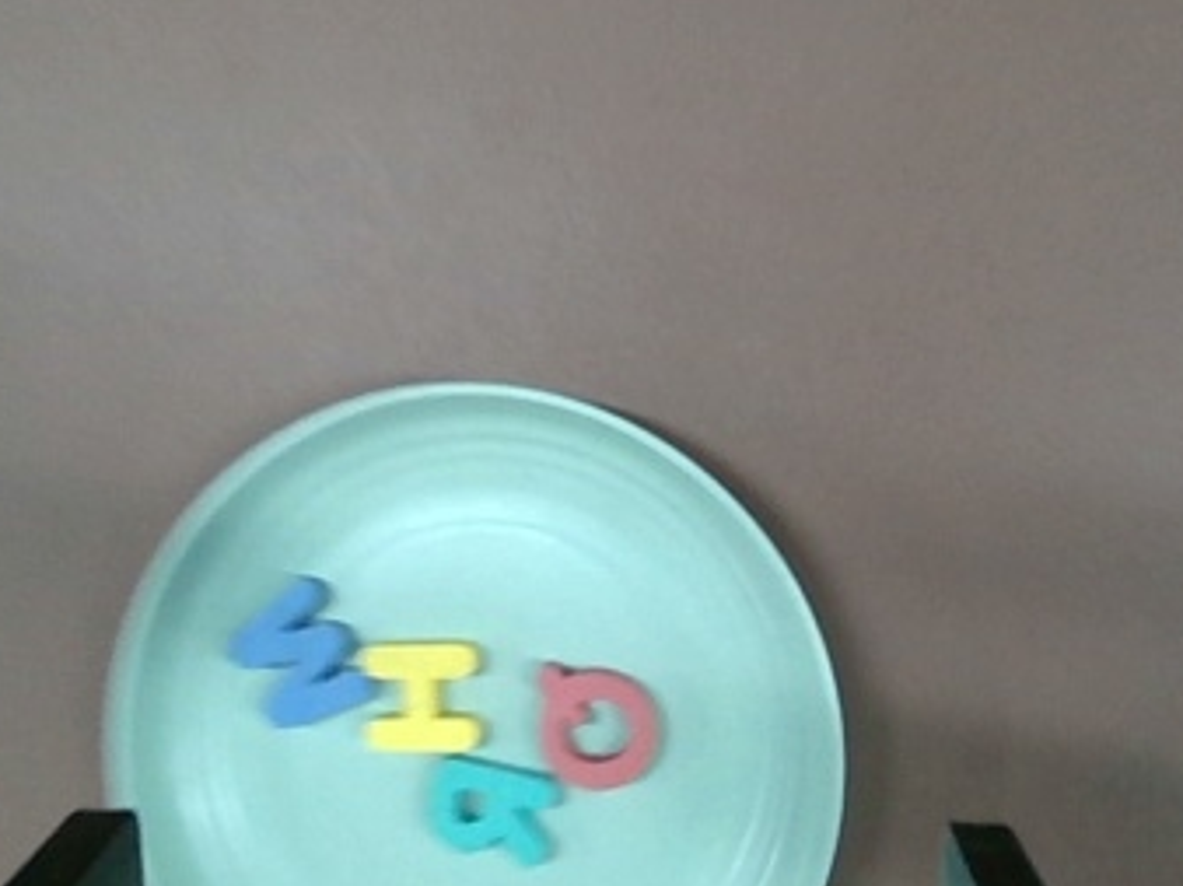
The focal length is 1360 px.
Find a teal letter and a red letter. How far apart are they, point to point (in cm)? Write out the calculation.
Teal letter: at (495, 810), depth ≈ 37.7 cm
Red letter: at (600, 726), depth ≈ 37.9 cm
Gap in the image plane ≈ 3.7 cm
Depth gap = 37.9 − 37.7 = 0.2 cm
Straight-line distance = √(gap in the image plane² + depth gap²) = √(3.7² + 0.2²) = 3.7 cm
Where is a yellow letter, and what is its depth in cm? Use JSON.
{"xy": [425, 698], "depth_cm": 37.8}
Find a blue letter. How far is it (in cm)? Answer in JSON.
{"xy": [299, 656], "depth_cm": 38.2}
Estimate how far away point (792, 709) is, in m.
0.363
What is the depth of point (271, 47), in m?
0.395
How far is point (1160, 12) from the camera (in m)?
0.369
